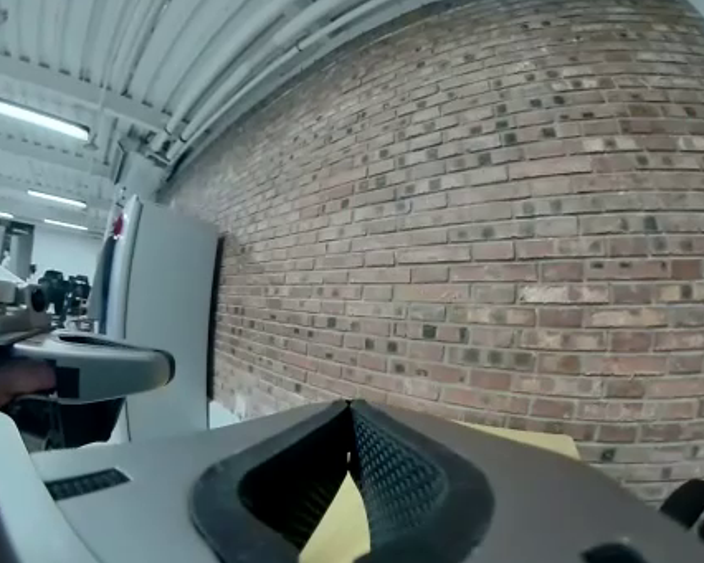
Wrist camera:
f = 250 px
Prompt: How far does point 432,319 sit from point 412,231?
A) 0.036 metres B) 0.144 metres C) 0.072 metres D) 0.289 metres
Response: D

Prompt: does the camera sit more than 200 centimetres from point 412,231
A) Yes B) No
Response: B

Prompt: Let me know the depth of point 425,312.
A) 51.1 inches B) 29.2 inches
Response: B

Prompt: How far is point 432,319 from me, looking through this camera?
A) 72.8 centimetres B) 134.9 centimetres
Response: A

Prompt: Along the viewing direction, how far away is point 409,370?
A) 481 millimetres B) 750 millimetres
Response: B

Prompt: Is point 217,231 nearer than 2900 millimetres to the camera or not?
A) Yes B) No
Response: A

